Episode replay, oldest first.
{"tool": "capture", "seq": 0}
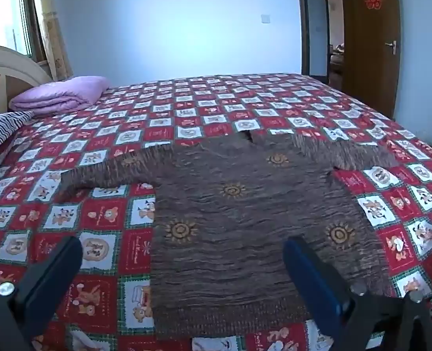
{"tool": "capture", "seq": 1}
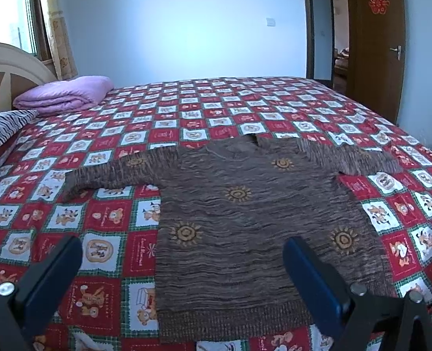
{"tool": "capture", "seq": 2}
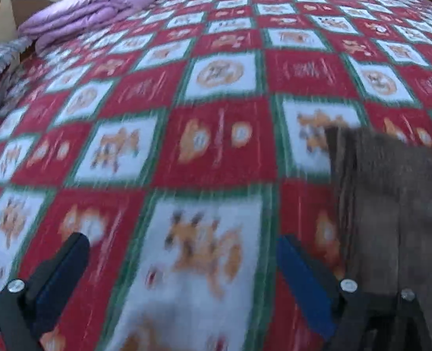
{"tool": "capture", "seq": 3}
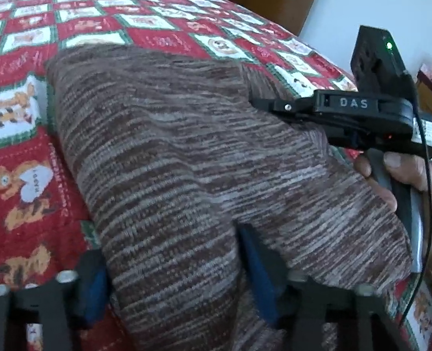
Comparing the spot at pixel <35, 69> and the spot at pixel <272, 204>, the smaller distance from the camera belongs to the spot at pixel <272, 204>.
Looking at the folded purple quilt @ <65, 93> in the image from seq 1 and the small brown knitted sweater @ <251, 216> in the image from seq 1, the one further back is the folded purple quilt.
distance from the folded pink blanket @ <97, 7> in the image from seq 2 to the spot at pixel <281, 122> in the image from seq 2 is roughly 0.718 metres
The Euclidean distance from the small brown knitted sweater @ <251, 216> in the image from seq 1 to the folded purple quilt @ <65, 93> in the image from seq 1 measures 1.115 metres.
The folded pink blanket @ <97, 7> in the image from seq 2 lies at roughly 0.542 metres from the camera.
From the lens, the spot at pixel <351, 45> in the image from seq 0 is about 2.399 metres away.
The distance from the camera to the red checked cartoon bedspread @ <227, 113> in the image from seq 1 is 0.900 metres.
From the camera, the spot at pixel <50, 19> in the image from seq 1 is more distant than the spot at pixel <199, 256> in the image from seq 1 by 0.856 metres.
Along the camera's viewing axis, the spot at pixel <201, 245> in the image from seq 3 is 0.088 metres out.
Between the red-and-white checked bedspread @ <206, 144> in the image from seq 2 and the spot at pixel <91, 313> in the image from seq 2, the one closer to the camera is the spot at pixel <91, 313> in the image from seq 2.
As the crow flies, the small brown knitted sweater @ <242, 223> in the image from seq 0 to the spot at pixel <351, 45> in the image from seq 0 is 3.153 metres.
